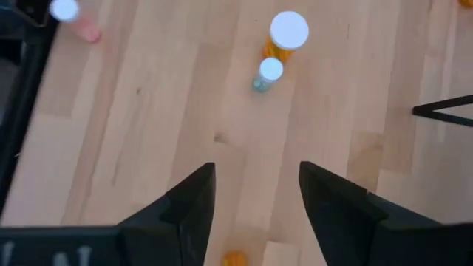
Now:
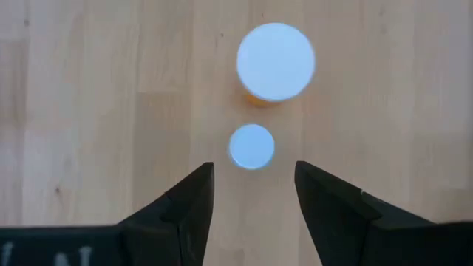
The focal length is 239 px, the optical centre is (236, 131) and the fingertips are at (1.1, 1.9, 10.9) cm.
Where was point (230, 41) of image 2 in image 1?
[261, 23]
